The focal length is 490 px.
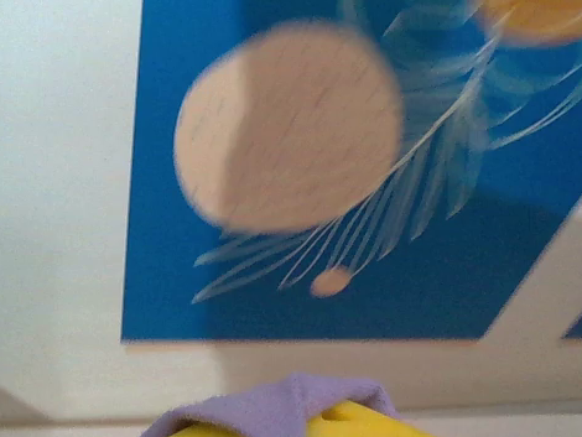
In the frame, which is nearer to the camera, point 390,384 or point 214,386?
point 214,386

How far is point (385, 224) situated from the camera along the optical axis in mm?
435

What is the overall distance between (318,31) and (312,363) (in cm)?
35.8

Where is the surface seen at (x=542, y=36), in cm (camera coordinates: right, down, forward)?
(18.3, -13.2, 35.4)

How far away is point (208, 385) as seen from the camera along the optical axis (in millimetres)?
524

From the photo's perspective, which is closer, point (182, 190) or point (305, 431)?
point (305, 431)

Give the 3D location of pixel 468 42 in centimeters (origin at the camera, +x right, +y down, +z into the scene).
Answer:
(12.5, -12.4, 34.5)

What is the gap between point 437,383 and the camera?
0.625m

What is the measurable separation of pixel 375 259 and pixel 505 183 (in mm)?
134

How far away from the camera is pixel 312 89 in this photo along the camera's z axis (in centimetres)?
34.1

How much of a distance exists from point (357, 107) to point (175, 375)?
331 mm

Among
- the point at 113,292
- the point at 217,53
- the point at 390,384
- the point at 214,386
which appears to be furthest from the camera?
the point at 390,384

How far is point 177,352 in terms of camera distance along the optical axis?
0.481 m

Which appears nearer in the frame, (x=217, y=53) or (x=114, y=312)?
(x=217, y=53)

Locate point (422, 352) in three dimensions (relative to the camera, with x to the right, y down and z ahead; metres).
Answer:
(0.157, 0.159, 0.573)

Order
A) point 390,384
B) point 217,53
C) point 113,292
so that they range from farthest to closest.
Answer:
point 390,384 > point 113,292 > point 217,53

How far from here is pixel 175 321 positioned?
17.83 inches

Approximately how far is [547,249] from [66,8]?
48.1cm

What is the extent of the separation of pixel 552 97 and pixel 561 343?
38.6cm

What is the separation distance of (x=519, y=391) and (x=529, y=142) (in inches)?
17.22

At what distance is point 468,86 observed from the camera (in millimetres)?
366

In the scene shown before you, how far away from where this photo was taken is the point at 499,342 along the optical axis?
0.595 m

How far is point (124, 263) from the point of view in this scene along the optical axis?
1.307 ft
